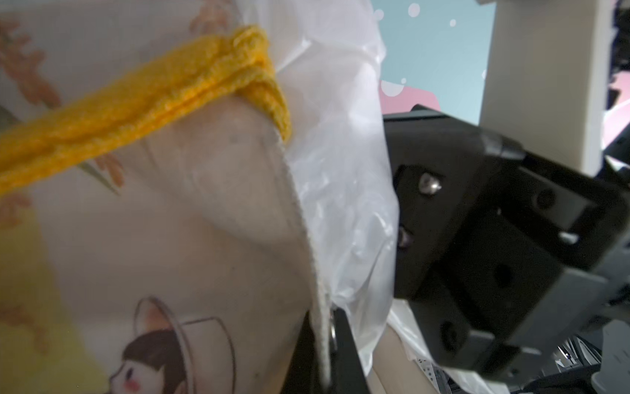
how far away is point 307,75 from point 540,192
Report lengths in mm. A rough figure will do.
76
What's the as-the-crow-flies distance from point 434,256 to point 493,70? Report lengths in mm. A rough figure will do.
76
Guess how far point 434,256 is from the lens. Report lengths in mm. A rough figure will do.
90
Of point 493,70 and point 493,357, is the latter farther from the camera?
no
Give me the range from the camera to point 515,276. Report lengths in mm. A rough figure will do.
70
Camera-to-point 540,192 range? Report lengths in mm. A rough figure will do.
72
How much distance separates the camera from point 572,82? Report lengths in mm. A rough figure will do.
71
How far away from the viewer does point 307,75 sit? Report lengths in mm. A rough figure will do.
62
